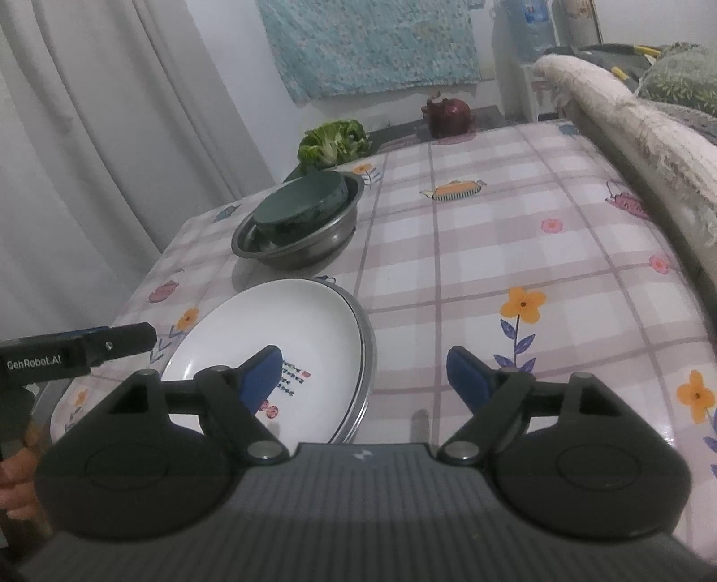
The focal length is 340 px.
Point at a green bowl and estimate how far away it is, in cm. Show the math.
Pixel: (295, 211)
Endpoints: (259, 231), (345, 182)
Size in the image = √((345 − 259)² + (231 − 182)²) = 99 px
True size ≈ 10.6 cm
Distance from the camera = focal length × true size ÷ size in the image = 340 × 10.6 ÷ 99 = 36.4 cm
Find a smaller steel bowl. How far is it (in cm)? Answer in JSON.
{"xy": [295, 259], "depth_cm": 33.7}
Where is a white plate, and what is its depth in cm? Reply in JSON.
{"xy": [300, 316], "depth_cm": 25.9}
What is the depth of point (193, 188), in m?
1.576
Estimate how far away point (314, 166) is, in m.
0.724
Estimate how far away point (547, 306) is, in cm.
21.0
